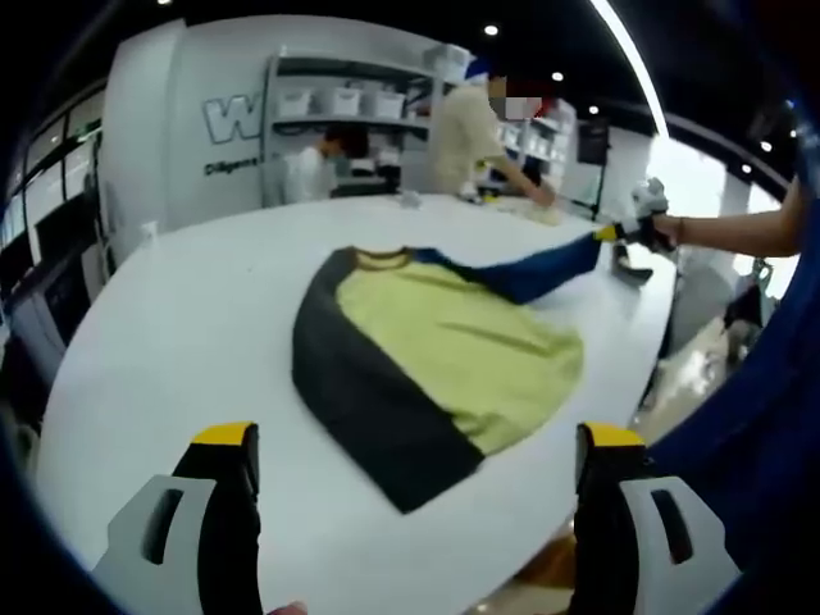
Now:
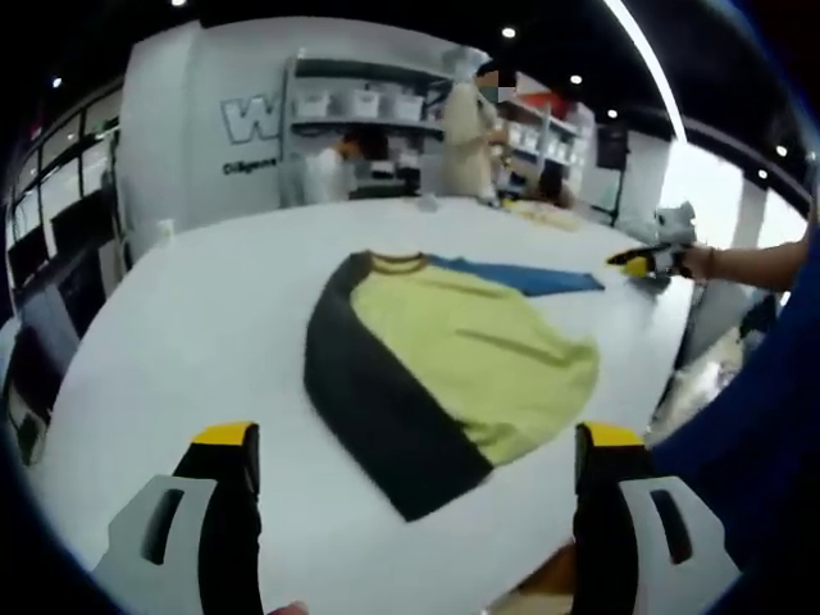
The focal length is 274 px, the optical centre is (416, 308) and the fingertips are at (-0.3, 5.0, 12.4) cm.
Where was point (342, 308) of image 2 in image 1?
[328, 304]
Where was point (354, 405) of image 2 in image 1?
[344, 399]
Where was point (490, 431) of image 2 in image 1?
[479, 421]
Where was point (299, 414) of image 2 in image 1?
[290, 410]
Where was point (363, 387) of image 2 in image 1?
[352, 382]
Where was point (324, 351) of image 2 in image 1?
[311, 347]
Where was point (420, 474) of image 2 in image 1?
[413, 466]
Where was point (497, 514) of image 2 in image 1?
[493, 501]
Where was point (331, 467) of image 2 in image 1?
[325, 461]
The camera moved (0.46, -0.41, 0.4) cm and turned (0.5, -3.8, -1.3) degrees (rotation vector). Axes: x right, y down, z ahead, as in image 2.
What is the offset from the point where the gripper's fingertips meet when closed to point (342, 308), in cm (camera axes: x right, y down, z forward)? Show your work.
Match in image 1: (328, 304)
Lens distortion: small
Without the rotation = (328, 304) rotated by (-0.5, 3.8, 1.3) degrees = (348, 305)
Shift in x = 348 - 342 = 6 px, too small to triangulate
Depth ≈ 36.0 cm
Right of the camera ≈ -10.0 cm
Down from the camera ≈ -0.1 cm
Offset = (right, down, depth) - fingertips = (-10.0, -0.1, 36.0) - (-0.3, 5.0, 12.4) = (-9.7, -5.1, 23.6) cm
Would closing now pinch that exact spot? no
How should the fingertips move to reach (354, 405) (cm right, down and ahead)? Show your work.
Match in image 1: (344, 399)
Lens distortion: small
Without the rotation = (344, 399) rotated by (-0.5, 3.8, 1.3) degrees = (361, 399)
Shift in x = 361 - 354 = 7 px, too small to triangulate
Depth ≈ 24.7 cm
Right of the camera ≈ -6.0 cm
Down from the camera ≈ 9.3 cm
Offset = (right, down, depth) - fingertips = (-6.0, 9.3, 24.7) - (-0.3, 5.0, 12.4) = (-5.7, 4.3, 12.3) cm
Would closing now pinch that exact spot? no
